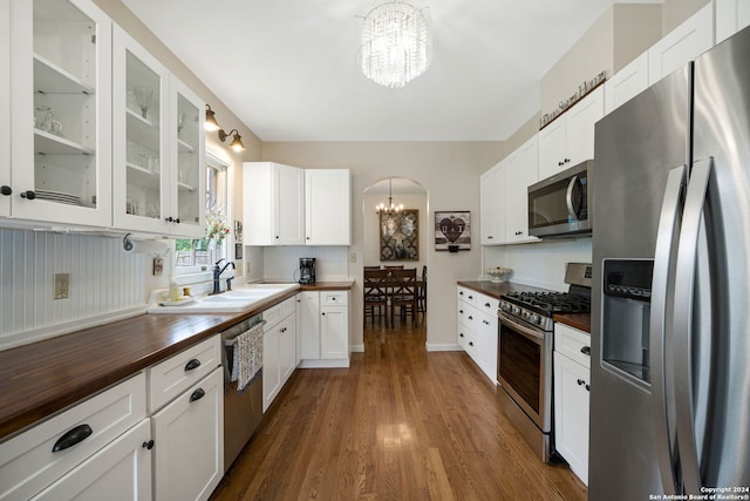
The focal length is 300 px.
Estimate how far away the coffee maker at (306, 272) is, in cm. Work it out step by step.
Edges: (307, 257), (307, 284)
True size ≈ 33.1 cm
Size in pixels = 284 - 257 = 27 px
Depth = focal length × true size / size in pixels = 300 × 33.1 / 27 = 367.8 cm
